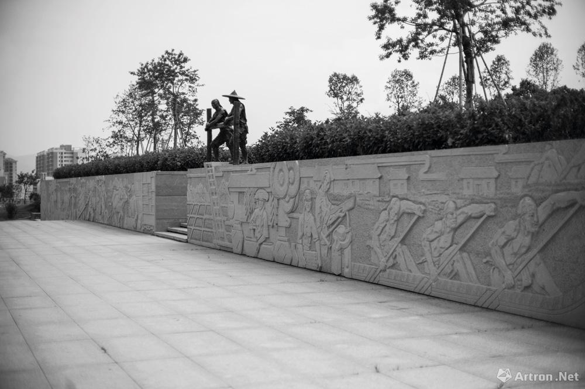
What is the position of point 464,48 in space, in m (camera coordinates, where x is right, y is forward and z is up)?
(5.02, 16.73, 4.28)

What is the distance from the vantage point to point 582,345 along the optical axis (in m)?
4.73

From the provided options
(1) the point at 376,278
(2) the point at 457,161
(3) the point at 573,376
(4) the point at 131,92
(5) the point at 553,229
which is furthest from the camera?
(4) the point at 131,92

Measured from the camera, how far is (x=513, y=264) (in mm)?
5828

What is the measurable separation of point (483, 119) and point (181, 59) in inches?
860

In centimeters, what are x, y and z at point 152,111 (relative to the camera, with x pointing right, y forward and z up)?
(-665, 2714, 394)

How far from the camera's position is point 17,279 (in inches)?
314

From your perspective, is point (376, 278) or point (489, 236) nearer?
point (489, 236)

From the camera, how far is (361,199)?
8000 mm

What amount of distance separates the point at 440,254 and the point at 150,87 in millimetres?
22550

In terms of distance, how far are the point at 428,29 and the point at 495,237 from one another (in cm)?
1337

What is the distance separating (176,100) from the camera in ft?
87.4

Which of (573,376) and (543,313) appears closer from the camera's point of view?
(573,376)

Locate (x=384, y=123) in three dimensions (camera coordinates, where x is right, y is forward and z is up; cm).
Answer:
(131, 819, 101)

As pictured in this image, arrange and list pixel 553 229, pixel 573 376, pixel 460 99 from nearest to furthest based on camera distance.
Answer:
pixel 573 376 < pixel 553 229 < pixel 460 99

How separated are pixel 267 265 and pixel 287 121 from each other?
9030mm

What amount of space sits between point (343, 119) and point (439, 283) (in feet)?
12.7

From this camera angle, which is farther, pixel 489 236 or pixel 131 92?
pixel 131 92

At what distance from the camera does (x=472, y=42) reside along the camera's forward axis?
54.5ft

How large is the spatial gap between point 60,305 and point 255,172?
5.14m

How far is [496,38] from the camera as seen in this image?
16.6m

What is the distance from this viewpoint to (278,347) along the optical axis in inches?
185

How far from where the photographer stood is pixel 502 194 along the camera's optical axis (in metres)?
5.96
